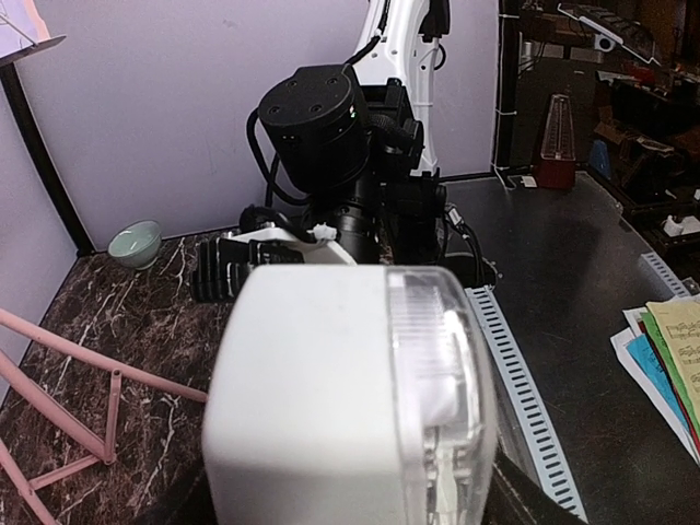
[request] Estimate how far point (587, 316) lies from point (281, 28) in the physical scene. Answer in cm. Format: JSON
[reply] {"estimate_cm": 68}
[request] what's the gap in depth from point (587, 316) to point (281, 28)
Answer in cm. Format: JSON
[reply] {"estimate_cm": 11}
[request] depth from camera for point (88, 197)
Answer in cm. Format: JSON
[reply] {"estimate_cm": 74}
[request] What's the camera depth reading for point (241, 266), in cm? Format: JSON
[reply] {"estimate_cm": 14}
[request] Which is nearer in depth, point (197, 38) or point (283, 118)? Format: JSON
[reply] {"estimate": "point (283, 118)"}
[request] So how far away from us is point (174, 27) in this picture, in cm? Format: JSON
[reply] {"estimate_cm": 54}
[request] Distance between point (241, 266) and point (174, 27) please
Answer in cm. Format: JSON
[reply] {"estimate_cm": 64}
